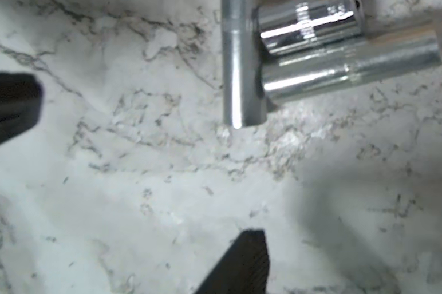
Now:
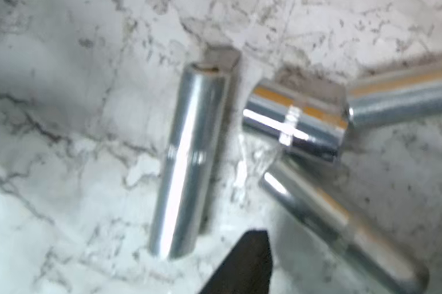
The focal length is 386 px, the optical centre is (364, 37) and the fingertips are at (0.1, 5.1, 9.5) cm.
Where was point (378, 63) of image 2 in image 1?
out of view
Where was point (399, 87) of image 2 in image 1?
out of view
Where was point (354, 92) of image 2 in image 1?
out of view
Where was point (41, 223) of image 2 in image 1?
[71, 96]
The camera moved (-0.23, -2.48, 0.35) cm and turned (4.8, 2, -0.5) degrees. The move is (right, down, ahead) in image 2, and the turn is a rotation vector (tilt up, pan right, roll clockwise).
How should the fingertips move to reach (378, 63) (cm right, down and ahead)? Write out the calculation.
In image 1: out of view, so can't triangulate
Estimated depth ≈ 10.2 cm
Right of the camera = (x - centre x) · depth / focal length = (378 - 364) · 10.2 / 386 = 0.4 cm
Down from the camera = (y - centre y) · depth / focal length = (63 - 37) · 10.2 / 386 = 0.7 cm
Offset = (right, down, depth) - fingertips = (0.4, 0.7, 10.2) - (0.1, 5.1, 9.5) = (0.3, -4.4, 0.7) cm
Between the fingers? no
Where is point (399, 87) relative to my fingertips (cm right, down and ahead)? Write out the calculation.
In image 1: out of view, so can't triangulate
Estimated depth ≈ 9.4 cm
Right of the camera = (x - centre x) · depth / focal length = (399 - 364) · 9.4 / 386 = 0.9 cm
Down from the camera = (y - centre y) · depth / focal length = (87 - 37) · 9.4 / 386 = 1.2 cm
Offset = (right, down, depth) - fingertips = (0.9, 1.2, 9.4) - (0.1, 5.1, 9.5) = (0.8, -3.9, -0.1) cm
Between the fingers? no
